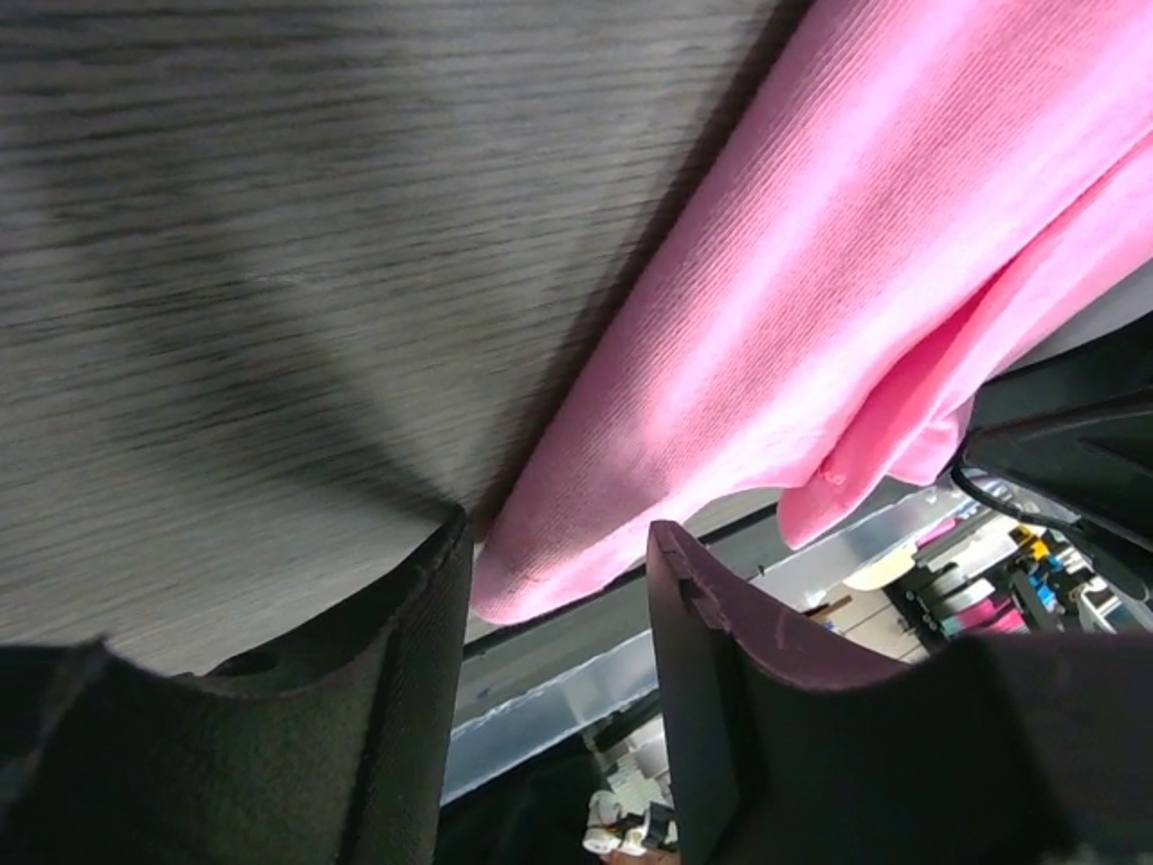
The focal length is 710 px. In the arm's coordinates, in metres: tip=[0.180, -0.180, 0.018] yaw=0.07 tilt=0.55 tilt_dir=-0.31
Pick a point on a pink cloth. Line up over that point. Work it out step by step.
Pink cloth: at (930, 184)
Where the gripper would land: (562, 523)
Gap right in the picture ≈ 0.064 m
Gap up in the picture ≈ 0.065 m
Picture right, in the arm's axes = (cos(yaw), sin(yaw)) = (cos(0.07), sin(0.07)) = (0.998, 0.070)
Picture up, in the arm's axes = (-sin(yaw), cos(yaw)) = (-0.070, 0.998)
Move = gap right · picture right + gap up · picture up = 0.064 · (0.998, 0.070) + 0.065 · (-0.070, 0.998) = (0.059, 0.069) m
Goal = tip + move = (0.180, -0.180) + (0.059, 0.069) = (0.239, -0.111) m
Length of the move = √(0.059² + 0.069²) = 0.091 m
Lined up before moving (within 0.02 m)? 0.091 ≥ 0.02, so no
